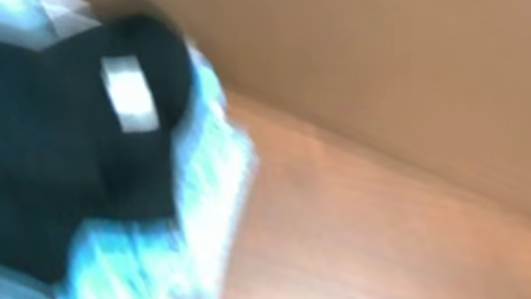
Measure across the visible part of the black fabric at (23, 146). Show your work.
Real span ≈ 15.6 cm
Edges: (23, 49), (23, 271)
Apparent span = 271 − 49 = 222 px
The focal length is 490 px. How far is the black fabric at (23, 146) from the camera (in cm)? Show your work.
Depth = focal length × real span ÷ apparent span = 490 × 15.6 ÷ 222 = 34.4 cm
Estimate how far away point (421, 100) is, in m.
0.491
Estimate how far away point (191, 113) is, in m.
0.393
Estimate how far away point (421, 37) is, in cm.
42.2
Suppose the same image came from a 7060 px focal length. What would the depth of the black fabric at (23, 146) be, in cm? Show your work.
Depth = focal length × real span ÷ apparent span = 7060 × 15.6 ÷ 222 = 496.1 cm
